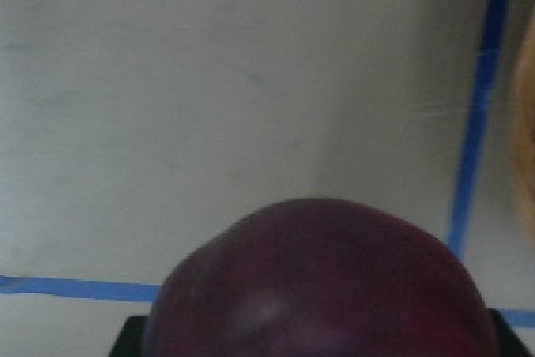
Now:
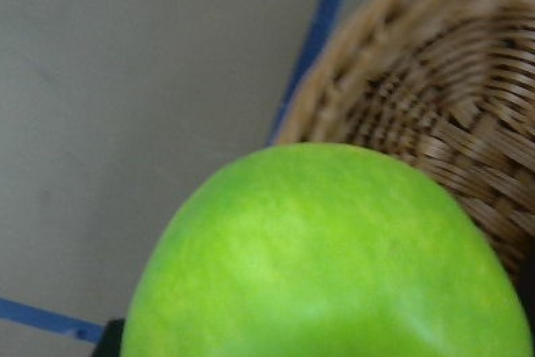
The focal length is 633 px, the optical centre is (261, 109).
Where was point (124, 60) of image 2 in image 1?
[325, 43]
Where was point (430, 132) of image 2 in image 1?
out of view
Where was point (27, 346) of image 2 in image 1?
hidden
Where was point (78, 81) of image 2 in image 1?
[286, 72]
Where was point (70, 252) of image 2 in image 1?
hidden
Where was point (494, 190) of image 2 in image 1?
out of view
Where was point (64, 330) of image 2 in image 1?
hidden
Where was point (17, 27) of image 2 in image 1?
[222, 37]
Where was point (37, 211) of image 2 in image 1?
[271, 202]
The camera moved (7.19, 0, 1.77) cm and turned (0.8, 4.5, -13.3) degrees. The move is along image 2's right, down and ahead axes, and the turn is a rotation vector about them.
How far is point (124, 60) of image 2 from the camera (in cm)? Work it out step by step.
Same point in image 1: (325, 43)
Lens distortion: small
With the camera's turn undone = (325, 43) rotated by (-0.8, -4.5, 13.3) degrees = (288, 63)
Parallax in x = 288 - 124 = 164 px
Pixels from centre = 288 - 261 = 27 px
Depth = (focal length × move right - pixels from centre × move ahead) / parallax = (633 × 7.19 - 27 × 1.77) / 164 = (4551.27 - 47.79) / 164 = 4503.48 / 164 = 27.5 cm
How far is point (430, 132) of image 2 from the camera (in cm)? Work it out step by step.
Same point in image 1: out of view, so can't triangulate
Depth by eye ≈ 28.0 cm
